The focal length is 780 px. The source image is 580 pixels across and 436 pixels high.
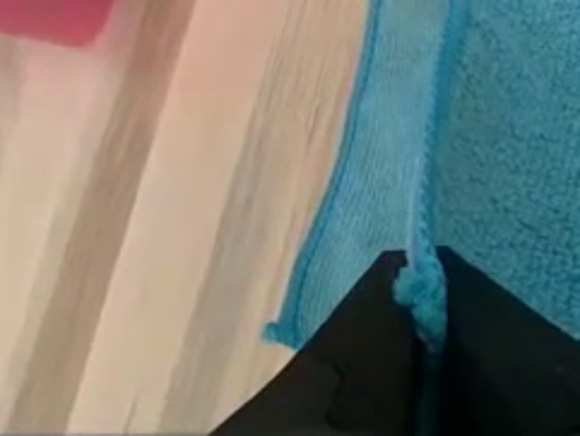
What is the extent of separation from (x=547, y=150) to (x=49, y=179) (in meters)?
0.21

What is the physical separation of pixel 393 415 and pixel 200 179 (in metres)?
0.21

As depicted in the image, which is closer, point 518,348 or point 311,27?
point 518,348

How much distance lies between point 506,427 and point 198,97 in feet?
0.73

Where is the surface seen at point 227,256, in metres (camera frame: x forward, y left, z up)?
(0.255, 0.020, -0.012)

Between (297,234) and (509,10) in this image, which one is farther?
(297,234)

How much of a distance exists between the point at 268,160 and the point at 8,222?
14.1cm

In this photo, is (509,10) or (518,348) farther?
(509,10)

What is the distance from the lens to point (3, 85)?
35.5cm

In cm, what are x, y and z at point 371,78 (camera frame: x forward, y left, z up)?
(22.5, -2.4, 4.1)

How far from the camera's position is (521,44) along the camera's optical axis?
183 mm

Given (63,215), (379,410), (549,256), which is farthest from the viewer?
(63,215)

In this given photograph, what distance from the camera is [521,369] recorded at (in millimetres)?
70

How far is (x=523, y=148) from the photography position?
18.0cm

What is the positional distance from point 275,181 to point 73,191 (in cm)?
10.3

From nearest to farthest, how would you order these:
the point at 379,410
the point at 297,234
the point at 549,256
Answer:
1. the point at 379,410
2. the point at 549,256
3. the point at 297,234

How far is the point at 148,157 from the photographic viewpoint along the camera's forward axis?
0.939 ft

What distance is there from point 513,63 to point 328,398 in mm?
138

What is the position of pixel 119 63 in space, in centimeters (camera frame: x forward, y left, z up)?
(30.4, 6.6, 6.0)

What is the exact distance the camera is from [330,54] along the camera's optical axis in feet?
0.79

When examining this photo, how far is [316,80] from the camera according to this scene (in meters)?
0.24

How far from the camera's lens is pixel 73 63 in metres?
0.32

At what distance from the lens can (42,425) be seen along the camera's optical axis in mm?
301
